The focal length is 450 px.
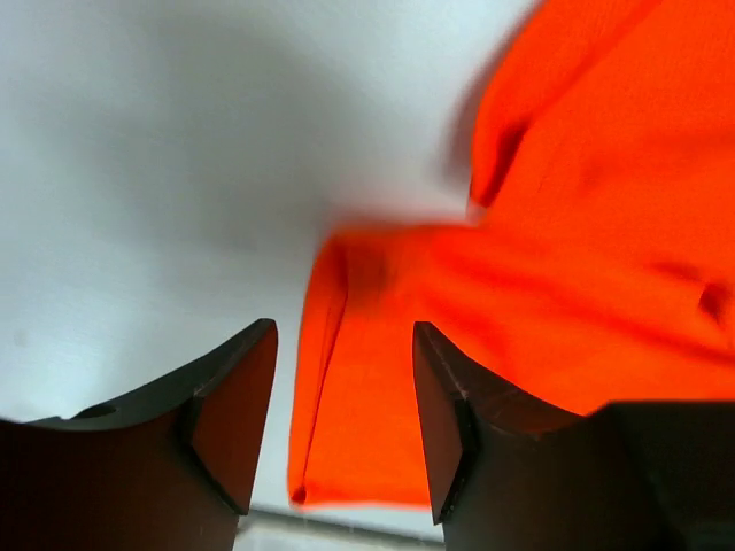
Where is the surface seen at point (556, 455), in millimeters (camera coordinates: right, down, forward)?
(20, 18, 45)

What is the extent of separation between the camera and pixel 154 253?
0.172 m

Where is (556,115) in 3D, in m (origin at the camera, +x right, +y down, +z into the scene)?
(0.063, -0.053, 0.143)

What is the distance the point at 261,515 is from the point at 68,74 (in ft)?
1.197

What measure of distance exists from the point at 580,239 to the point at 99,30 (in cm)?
17.6

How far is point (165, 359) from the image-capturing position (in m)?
0.220

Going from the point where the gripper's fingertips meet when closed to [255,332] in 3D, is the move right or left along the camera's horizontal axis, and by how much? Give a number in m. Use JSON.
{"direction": "left", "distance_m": 0.025}

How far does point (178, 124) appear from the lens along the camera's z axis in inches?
5.40

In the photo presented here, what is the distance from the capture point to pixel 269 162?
0.486 ft

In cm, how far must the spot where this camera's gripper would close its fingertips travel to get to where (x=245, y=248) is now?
5.3

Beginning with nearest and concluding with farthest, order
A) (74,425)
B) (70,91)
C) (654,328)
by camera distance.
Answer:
(74,425) → (70,91) → (654,328)

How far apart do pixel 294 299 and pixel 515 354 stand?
0.382 feet

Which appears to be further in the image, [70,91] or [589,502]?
[70,91]

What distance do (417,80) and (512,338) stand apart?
0.137 metres

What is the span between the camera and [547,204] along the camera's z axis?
0.167m

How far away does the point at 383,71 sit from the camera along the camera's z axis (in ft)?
0.426

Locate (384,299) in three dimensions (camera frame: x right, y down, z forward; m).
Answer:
(0.011, 0.008, 0.198)

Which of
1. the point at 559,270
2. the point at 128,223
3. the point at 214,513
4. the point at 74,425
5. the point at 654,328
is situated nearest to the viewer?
the point at 74,425

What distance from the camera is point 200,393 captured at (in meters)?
0.086

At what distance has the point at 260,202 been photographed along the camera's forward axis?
159 millimetres

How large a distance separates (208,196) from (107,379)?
0.132 metres

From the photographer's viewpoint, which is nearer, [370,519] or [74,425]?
[74,425]

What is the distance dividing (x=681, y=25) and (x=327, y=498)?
337 mm

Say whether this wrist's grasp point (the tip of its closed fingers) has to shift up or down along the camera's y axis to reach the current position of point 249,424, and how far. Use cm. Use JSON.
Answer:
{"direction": "down", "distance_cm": 2.1}

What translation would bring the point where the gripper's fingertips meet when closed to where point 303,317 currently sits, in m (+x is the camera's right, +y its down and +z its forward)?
(-0.019, 0.000, 0.054)

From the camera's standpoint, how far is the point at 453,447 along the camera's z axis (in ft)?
0.270
